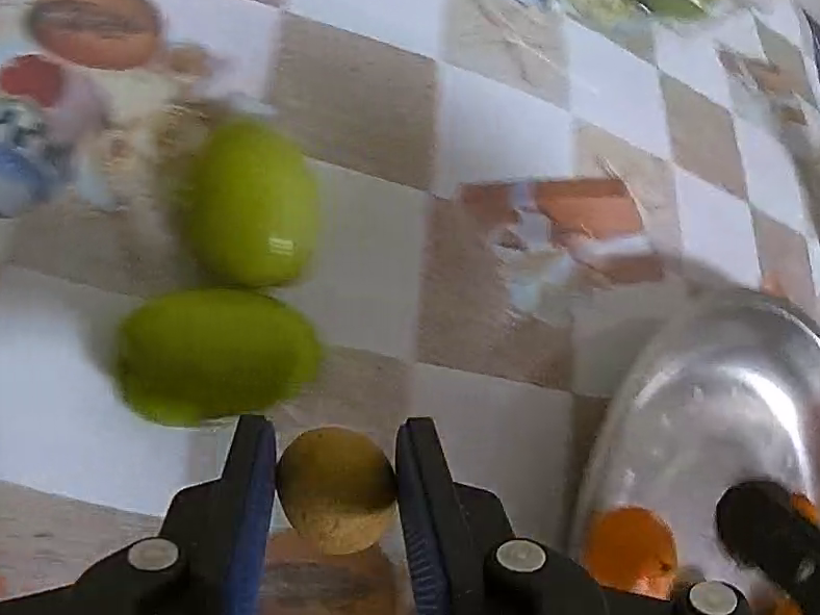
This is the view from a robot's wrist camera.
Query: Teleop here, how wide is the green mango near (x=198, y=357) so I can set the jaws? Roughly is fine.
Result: 3 centimetres
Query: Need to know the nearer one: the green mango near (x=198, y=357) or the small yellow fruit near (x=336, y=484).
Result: the small yellow fruit
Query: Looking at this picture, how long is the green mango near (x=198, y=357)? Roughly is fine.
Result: 5 centimetres
